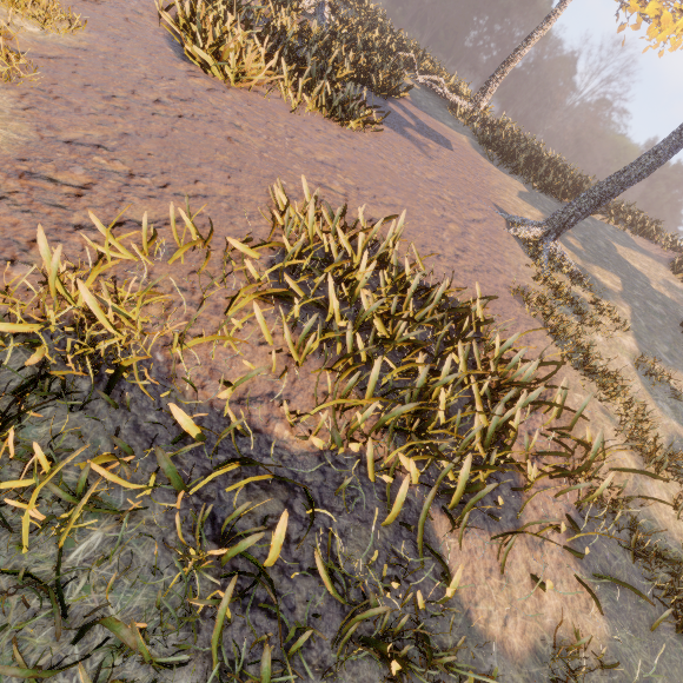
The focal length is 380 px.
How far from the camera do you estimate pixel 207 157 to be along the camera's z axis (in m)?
6.90

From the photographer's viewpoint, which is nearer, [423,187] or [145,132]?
[145,132]

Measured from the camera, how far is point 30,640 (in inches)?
88.4

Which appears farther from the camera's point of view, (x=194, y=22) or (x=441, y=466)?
(x=194, y=22)

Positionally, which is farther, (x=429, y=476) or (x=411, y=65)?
(x=411, y=65)

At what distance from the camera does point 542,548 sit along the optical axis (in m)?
4.64

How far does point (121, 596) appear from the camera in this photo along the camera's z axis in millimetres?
2568

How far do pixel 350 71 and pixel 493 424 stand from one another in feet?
52.5

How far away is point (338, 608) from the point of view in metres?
3.16

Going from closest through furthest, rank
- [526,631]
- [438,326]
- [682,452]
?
[526,631] < [438,326] < [682,452]

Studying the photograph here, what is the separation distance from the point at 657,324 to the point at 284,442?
14.5 meters

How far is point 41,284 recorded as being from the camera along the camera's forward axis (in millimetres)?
3877

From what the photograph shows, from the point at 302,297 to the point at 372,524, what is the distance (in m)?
3.03

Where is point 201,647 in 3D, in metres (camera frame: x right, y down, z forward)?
(-0.99, 2.16, 2.59)

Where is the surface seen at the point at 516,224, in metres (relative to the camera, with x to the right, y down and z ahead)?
(6.01, -4.01, 13.10)

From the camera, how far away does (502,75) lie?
893 inches

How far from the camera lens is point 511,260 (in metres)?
11.0

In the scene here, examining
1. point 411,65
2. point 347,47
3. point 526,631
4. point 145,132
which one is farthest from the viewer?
point 411,65

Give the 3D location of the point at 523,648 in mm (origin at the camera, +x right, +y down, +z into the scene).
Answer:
(1825, 3080, 3687)

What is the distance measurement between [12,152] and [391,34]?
2925cm

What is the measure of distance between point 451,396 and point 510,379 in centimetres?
139

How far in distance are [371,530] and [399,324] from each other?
2.91 m

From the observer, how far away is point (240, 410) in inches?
142
